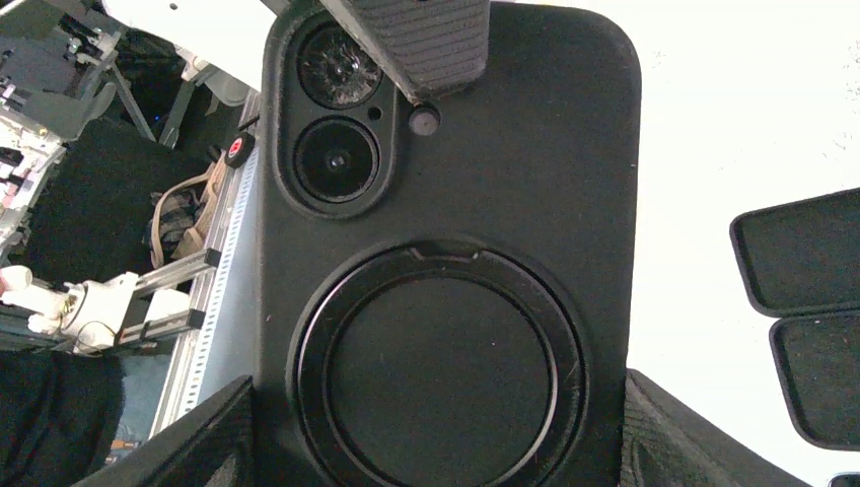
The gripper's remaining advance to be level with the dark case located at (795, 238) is 0.196 meters.
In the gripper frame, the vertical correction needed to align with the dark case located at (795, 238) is 0.046 meters down.
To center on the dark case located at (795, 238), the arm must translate right.
